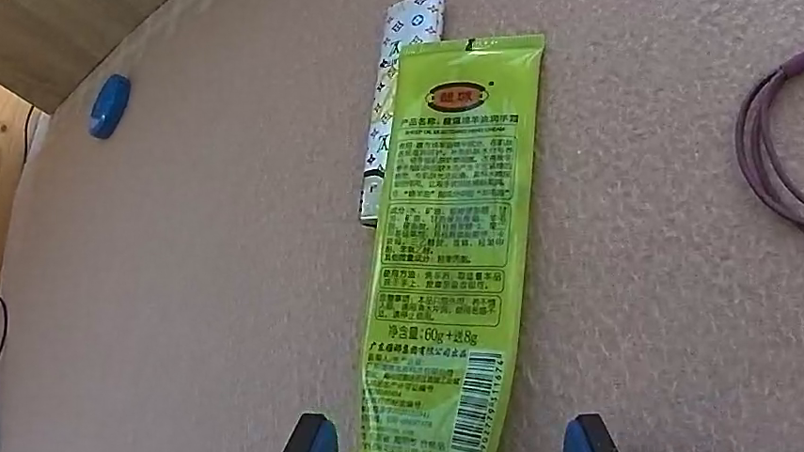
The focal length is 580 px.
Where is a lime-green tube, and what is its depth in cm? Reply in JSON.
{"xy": [452, 226], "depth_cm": 15.2}
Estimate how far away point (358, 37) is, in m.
0.21
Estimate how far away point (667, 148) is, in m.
0.13
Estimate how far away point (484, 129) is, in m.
0.15
